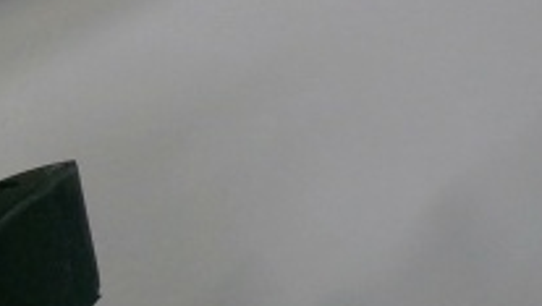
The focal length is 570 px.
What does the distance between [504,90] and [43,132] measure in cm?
13.6

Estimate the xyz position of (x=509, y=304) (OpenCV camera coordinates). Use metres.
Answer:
(0.059, 0.038, 0.134)

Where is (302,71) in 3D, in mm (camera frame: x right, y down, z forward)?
(10, -24, 176)

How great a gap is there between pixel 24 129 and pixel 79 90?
19mm

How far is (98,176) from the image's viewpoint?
152mm

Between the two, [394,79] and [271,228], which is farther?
[394,79]

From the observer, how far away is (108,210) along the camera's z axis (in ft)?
0.479

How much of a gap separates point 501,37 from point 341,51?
0.187 feet

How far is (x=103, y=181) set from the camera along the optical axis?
5.93 inches

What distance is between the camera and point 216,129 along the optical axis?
0.162 meters

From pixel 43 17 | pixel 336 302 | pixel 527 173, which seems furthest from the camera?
pixel 43 17

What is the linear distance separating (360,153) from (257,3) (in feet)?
0.216

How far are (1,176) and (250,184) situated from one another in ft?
0.203

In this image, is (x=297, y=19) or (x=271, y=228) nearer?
(x=271, y=228)

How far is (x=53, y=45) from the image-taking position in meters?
0.178

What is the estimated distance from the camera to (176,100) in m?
0.168

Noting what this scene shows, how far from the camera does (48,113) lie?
16.3 centimetres

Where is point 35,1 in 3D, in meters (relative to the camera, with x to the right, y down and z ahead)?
(-0.072, -0.046, 0.188)

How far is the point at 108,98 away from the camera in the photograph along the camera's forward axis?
6.59 inches

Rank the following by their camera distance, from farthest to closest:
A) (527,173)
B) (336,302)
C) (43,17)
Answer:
(43,17), (527,173), (336,302)

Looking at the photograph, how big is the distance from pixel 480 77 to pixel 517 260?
6.5 cm

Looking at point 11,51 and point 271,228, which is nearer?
point 271,228

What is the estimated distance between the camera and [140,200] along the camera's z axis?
0.148 metres
